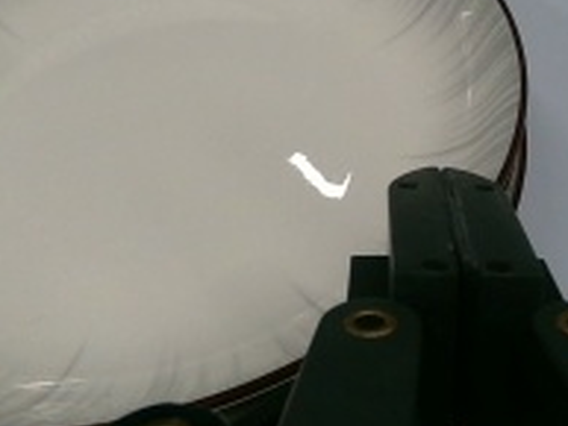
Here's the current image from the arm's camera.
The top plate seen at 128,142 appears at a camera distance of twenty centimetres.
Seen from the camera, the surface at 213,195 lies further off than the surface at 413,345 by about twelve centimetres.
The 3D distance between the surface at 316,377 and the top plate seen at 128,142 comes to fifteen centimetres.
From the lens, the surface at 334,60 is about twenty centimetres away.
The camera is separated from the surface at 295,315 by fifteen centimetres.
The surface at 54,30 sits twenty-two centimetres from the camera.
